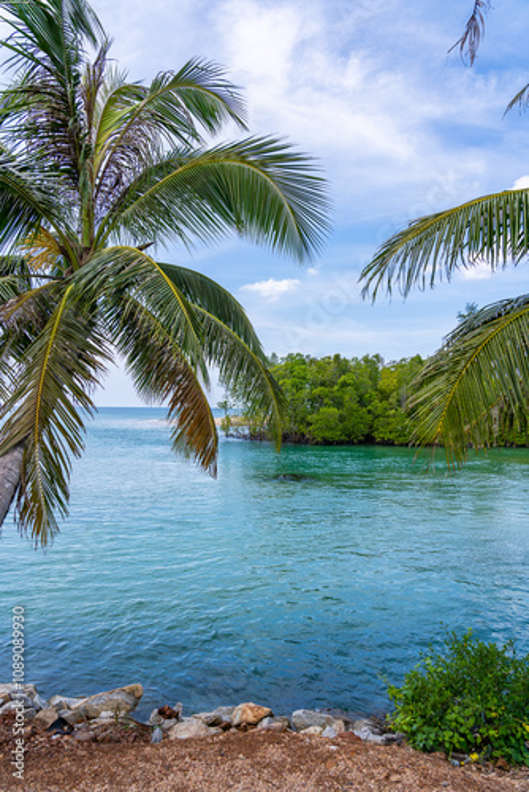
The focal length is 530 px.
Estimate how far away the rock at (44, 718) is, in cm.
504.3
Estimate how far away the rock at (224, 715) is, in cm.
544.1
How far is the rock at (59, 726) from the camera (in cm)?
496.1
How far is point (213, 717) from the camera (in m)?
5.285
